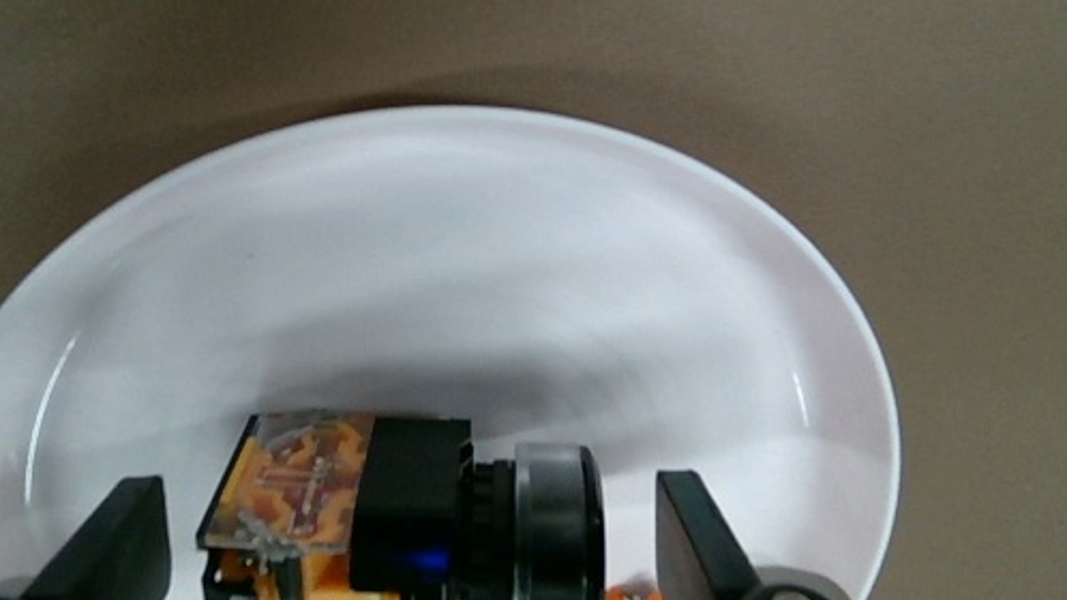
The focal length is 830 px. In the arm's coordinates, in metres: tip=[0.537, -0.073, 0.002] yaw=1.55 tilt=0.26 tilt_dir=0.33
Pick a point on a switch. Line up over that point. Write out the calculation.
Switch: at (388, 530)
Going straight down, the gripper lands at: (410, 487)
Error right in the picture ≈ -0.004 m
Error up in the picture ≈ 0.011 m (as if seen from straight overhead; perspective puts the point's pixel below the landing spot)
Picture right, in the arm's axes = (cos(yaw), sin(yaw)) = (cos(1.55), sin(1.55)) = (0.021, 1.000)
Picture up, in the arm's axes = (-sin(yaw), cos(yaw)) = (-1.000, 0.021)
Move = error right * picture right + error up * picture up = -0.004 * (0.021, 1.000) + 0.011 * (-1.000, 0.021) = (-0.011, -0.004) m
New position = tip + move = (0.537, -0.073) + (-0.011, -0.004) = (0.526, -0.077) m
Distance to move = sqrt((-0.011)^2 + (-0.004)^2) = 0.012 m
Lined up before the move (within 0.02 m)? 0.012 < 0.02, so yes
